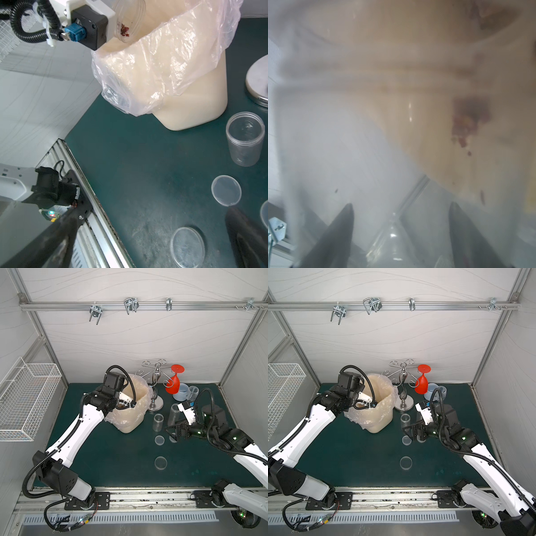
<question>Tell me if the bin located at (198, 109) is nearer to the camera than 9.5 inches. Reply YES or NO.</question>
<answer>NO</answer>
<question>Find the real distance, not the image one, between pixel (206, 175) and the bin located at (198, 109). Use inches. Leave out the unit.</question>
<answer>5.6</answer>
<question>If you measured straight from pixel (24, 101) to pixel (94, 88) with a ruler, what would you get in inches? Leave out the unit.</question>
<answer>11.0</answer>
